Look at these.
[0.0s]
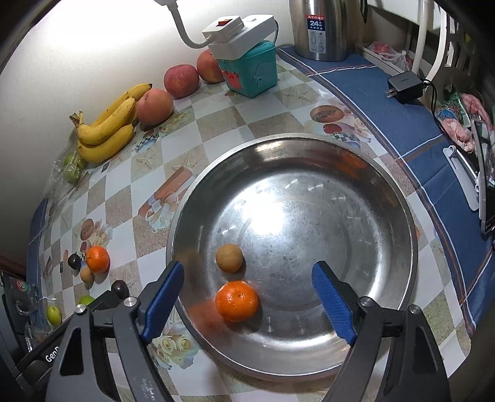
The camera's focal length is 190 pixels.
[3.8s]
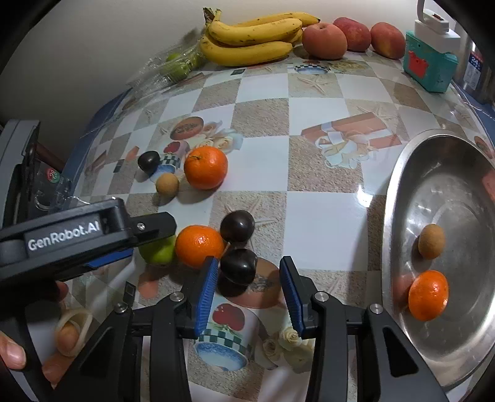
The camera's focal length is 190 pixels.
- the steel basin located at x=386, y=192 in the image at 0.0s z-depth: 14.7 centimeters
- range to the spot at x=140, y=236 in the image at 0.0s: 22.1 centimeters
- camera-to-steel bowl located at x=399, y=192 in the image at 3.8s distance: 9.9 centimeters
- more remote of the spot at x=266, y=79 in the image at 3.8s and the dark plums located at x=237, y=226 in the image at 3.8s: The spot at x=266, y=79 in the image at 3.8s
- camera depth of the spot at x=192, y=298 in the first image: 15.8 centimeters
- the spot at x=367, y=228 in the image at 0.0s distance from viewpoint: 16.4 centimeters
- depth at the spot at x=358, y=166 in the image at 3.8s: 14.1 centimeters
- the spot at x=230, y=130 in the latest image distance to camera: 19.7 centimeters
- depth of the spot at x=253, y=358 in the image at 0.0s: 12.7 centimeters
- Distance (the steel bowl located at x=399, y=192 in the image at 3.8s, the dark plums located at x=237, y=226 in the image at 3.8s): 11.9 centimeters
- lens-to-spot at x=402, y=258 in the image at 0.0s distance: 12.5 centimeters
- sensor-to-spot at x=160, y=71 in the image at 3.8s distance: 27.1 centimeters
